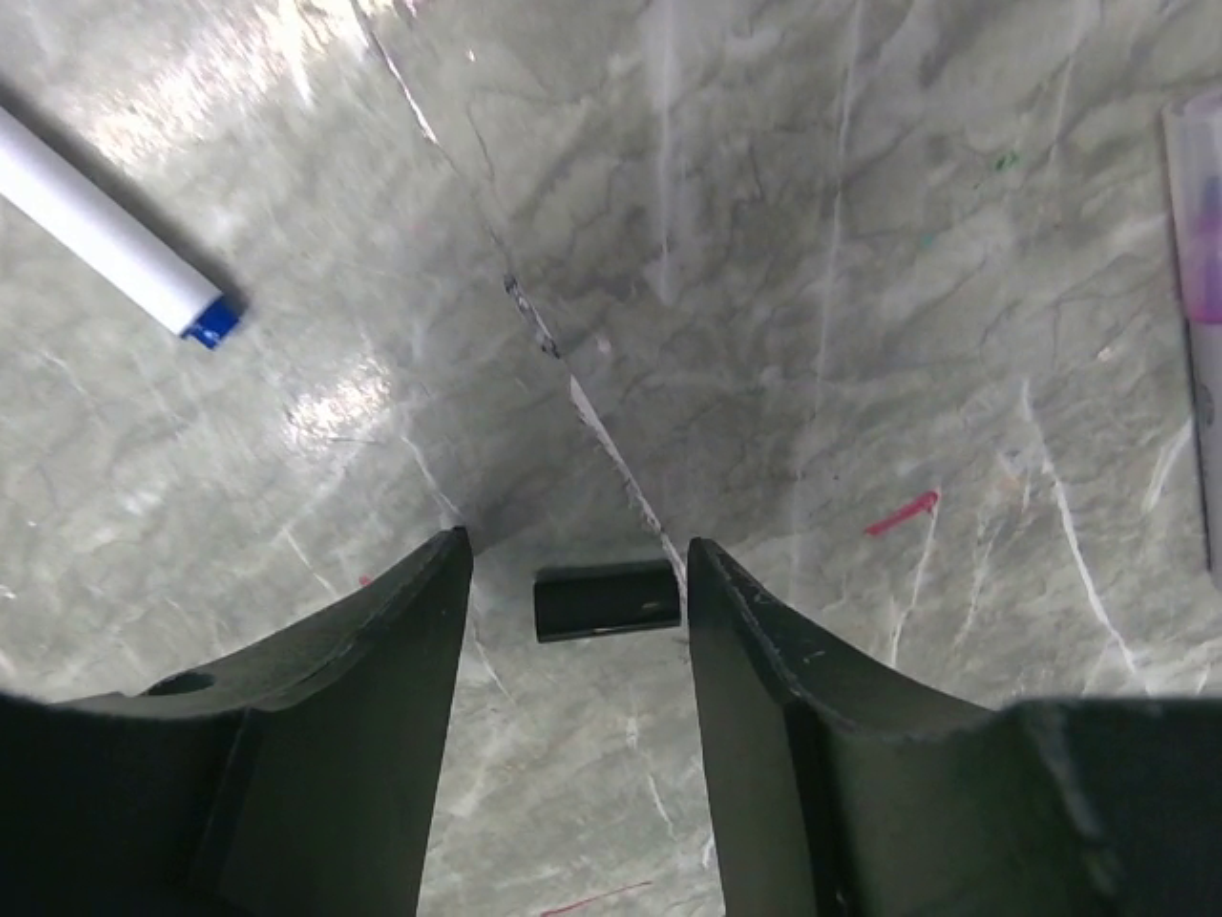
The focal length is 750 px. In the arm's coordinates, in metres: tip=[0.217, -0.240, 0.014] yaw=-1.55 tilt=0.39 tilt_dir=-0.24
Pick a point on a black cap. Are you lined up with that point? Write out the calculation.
Black cap: at (608, 602)
Spot straight below the gripper: (577, 534)
Offset right in the picture ≈ 0.006 m
Offset up in the picture ≈ -0.015 m
Picture right, in the arm's axes = (cos(yaw), sin(yaw)) = (cos(-1.55), sin(-1.55)) = (0.021, -1.000)
Picture up, in the arm's axes = (-sin(yaw), cos(yaw)) = (1.000, 0.021)
Move = offset right · picture right + offset up · picture up = 0.006 · (0.021, -1.000) + (-0.015) · (1.000, 0.021) = (-0.015, -0.006) m
New position = tip + move = (0.217, -0.240) + (-0.015, -0.006) = (0.202, -0.246) m
Length of the move = √((-0.015)² + (-0.006)²) = 0.016 m
Lined up (within 0.02 m)? 0.016 < 0.02, so yes
